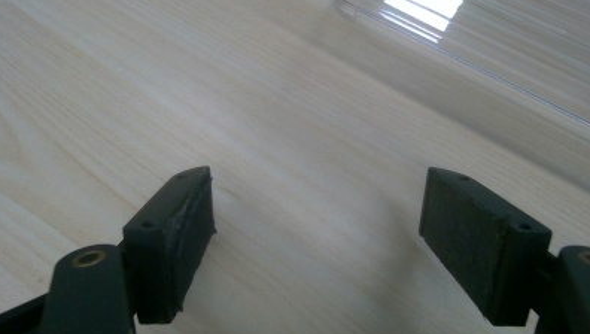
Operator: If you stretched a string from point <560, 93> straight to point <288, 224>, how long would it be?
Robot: 12.8 centimetres
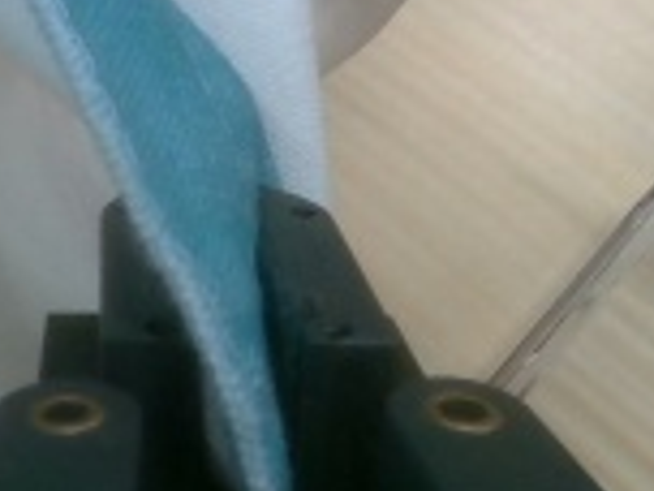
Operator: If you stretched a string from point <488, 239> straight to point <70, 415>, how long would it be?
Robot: 20.2 centimetres
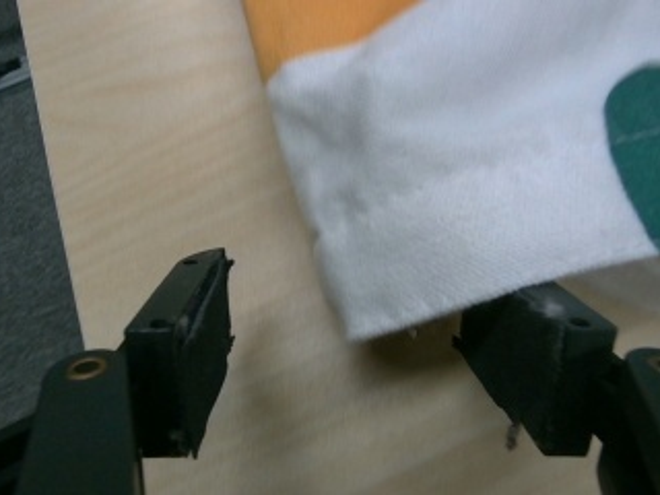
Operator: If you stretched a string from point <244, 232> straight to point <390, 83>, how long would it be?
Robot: 5.6 centimetres
